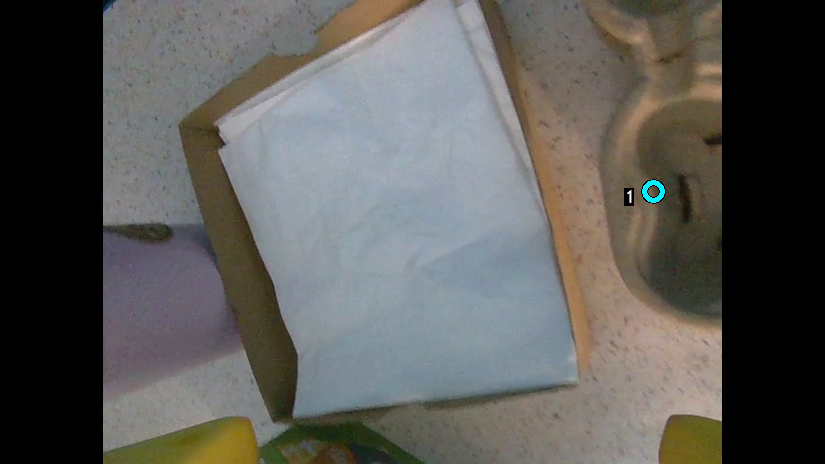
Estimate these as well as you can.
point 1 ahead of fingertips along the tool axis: 10 cm.
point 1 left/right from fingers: Right 8 cm.
